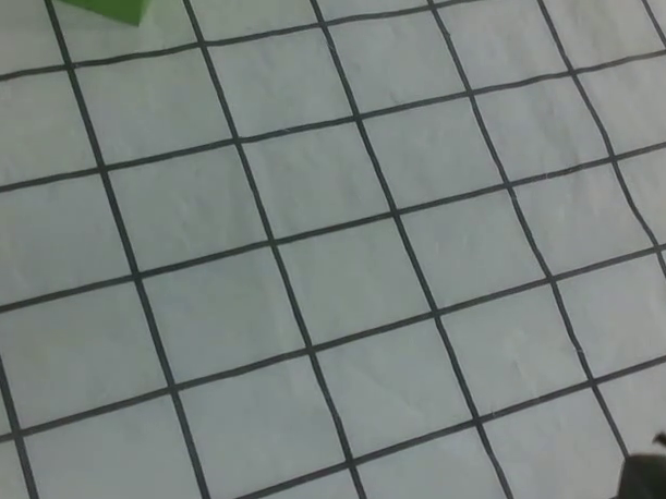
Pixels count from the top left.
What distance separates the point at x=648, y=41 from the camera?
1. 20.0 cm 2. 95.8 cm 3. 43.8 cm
3. 43.8 cm
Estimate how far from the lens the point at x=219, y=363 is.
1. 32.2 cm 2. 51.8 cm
1. 32.2 cm
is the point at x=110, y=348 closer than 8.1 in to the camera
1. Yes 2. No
2. No
